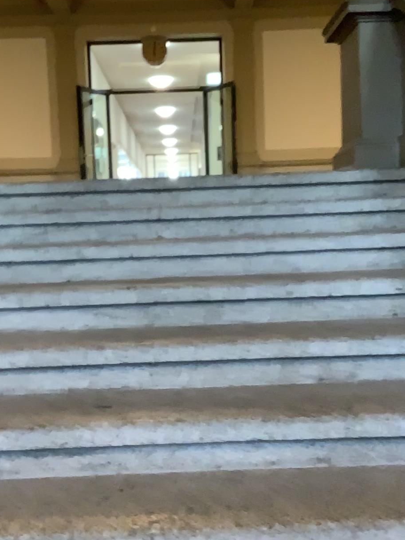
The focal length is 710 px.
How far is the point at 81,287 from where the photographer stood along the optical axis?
266cm

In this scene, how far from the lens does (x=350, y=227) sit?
3110 millimetres

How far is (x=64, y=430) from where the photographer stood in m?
1.95

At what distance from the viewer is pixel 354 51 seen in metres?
4.04

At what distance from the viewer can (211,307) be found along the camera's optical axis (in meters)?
2.56

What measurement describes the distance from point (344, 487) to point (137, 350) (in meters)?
0.83

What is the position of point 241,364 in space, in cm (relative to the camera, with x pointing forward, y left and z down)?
(227, -12, 30)

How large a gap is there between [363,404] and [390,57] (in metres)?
2.48

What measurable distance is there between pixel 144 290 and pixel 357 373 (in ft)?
2.77

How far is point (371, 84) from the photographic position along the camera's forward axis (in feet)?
13.1

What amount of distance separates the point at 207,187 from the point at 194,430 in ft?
5.60

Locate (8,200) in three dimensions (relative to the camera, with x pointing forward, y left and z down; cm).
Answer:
(354, 97, -34)

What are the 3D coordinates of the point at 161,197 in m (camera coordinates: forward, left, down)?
(3.48, 0.20, -0.35)

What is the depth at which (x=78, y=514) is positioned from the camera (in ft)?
5.56

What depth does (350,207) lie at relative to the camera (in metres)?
3.19

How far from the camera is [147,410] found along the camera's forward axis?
2026 mm
